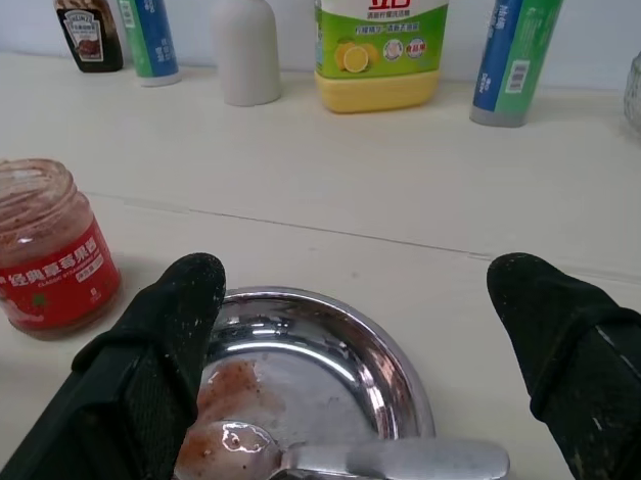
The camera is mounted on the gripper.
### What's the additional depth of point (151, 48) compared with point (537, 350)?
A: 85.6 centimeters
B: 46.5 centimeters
B: 46.5 centimeters

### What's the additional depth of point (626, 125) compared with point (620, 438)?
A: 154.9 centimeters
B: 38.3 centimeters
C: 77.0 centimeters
B: 38.3 centimeters

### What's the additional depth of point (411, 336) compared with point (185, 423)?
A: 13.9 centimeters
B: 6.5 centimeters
A: 13.9 centimeters

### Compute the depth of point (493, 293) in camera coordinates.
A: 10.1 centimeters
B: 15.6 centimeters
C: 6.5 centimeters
A: 10.1 centimeters

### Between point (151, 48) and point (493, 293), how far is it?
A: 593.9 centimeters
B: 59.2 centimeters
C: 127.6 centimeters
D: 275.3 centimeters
B: 59.2 centimeters

